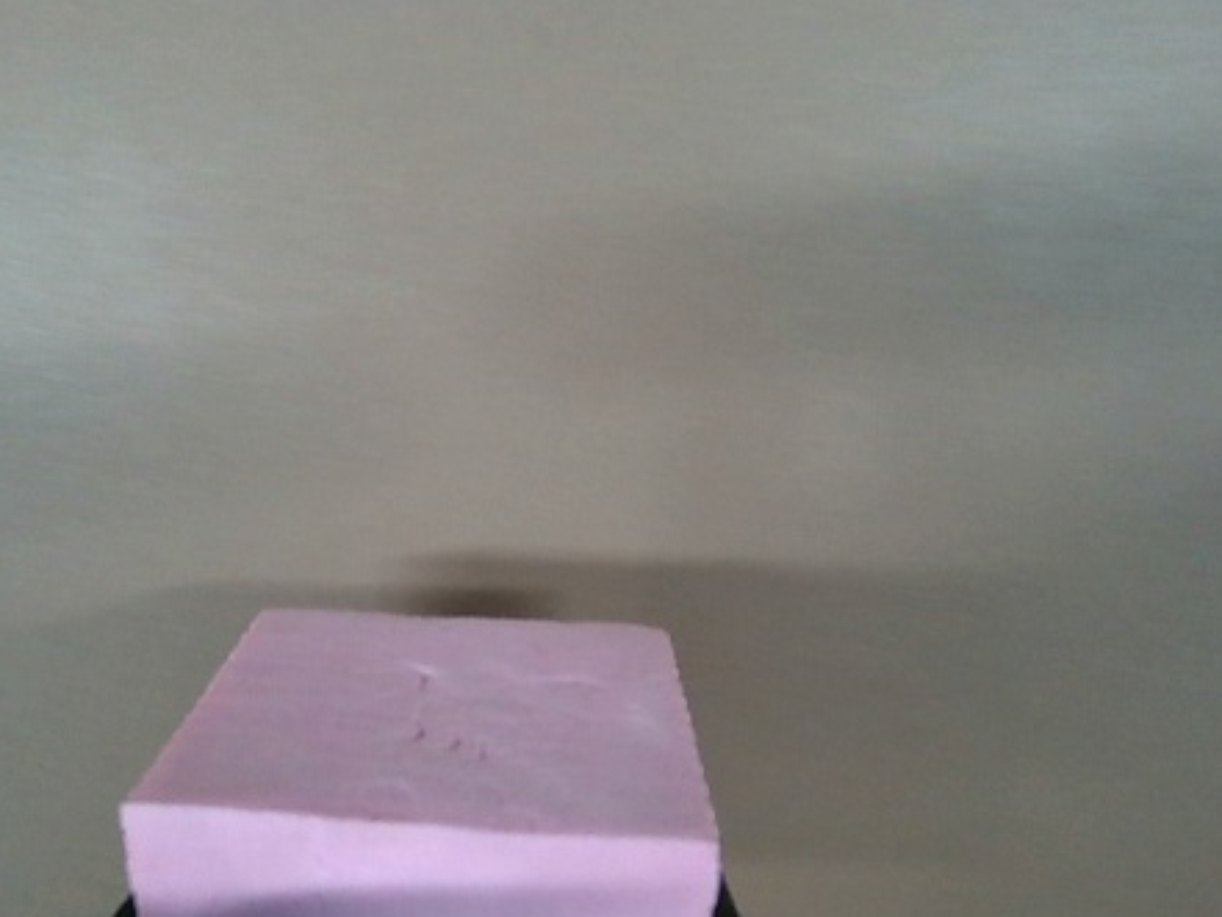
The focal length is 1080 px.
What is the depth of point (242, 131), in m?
0.192
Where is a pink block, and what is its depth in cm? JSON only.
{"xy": [422, 840], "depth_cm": 11.6}
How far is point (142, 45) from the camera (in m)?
0.190
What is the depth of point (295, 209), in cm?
19.5
